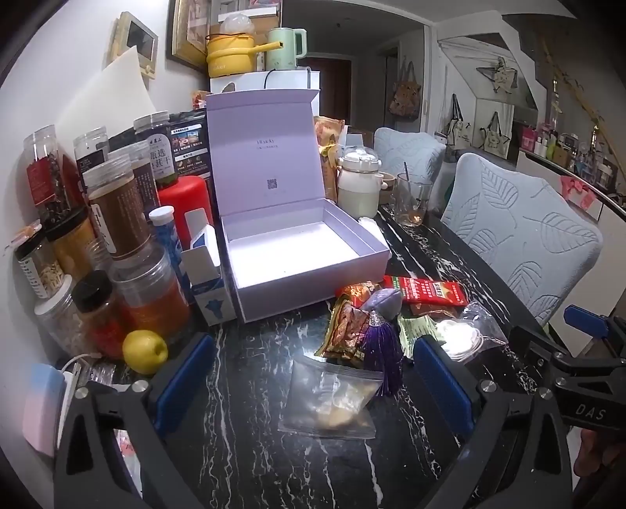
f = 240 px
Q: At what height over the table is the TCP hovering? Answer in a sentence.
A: The drop is 13.7 cm.
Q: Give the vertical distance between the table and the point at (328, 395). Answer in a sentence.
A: It's 3.5 cm up.
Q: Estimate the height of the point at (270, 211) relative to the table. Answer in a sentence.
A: Its height is 4.6 cm.
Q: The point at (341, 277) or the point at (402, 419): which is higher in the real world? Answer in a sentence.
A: The point at (341, 277) is higher.
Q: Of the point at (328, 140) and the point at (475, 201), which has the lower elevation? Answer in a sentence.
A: It's the point at (475, 201).
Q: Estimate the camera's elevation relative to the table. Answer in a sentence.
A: The camera is at 24.4 cm.
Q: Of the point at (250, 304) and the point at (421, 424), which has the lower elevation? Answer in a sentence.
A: The point at (421, 424) is lower.
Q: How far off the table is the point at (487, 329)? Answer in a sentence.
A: Its height is 2.8 cm.
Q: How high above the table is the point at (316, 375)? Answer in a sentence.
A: It's 4.2 cm up.
